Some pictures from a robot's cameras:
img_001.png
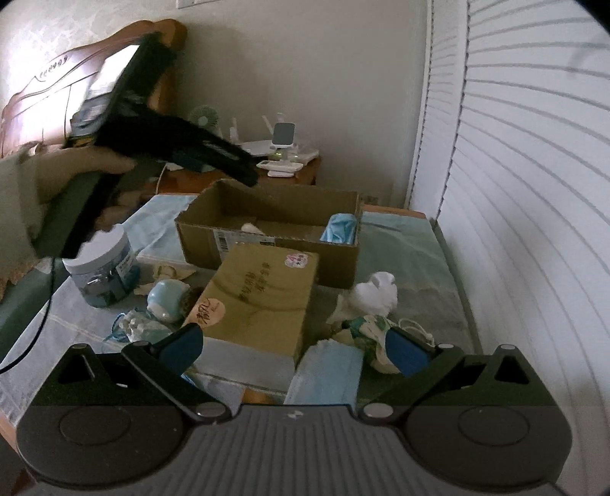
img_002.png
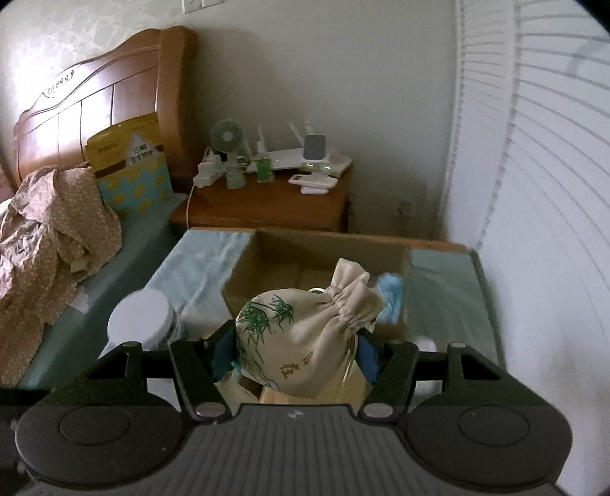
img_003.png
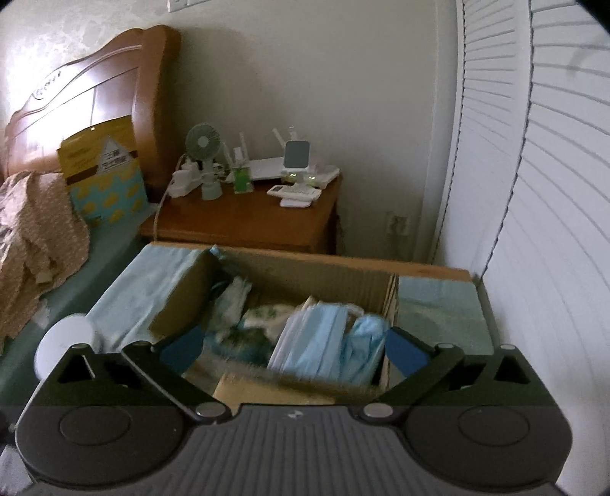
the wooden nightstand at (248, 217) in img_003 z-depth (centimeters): 65.1
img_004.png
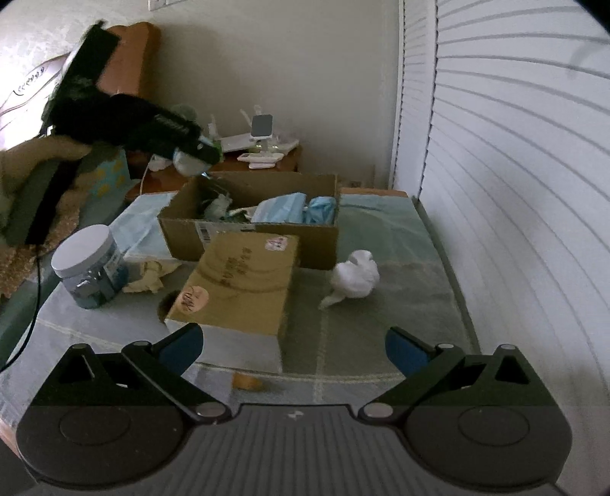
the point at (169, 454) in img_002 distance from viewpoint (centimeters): 4.0
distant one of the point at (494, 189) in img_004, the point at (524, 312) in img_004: point at (494, 189) in img_004
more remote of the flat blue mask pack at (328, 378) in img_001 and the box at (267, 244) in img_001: box
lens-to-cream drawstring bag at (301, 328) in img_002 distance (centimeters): 12.2
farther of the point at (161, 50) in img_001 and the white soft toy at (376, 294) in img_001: white soft toy at (376, 294) in img_001
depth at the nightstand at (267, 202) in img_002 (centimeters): 74.5
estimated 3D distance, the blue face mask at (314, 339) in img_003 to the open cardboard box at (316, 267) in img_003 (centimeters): 8.9
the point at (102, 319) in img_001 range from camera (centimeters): 28.4
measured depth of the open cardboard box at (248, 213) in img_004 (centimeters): 36.5
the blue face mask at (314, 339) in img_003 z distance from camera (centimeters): 24.5
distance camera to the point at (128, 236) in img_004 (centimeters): 42.3
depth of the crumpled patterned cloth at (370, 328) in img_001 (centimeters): 22.6
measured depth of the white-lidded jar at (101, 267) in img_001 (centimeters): 27.6
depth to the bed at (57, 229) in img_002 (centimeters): 59.1
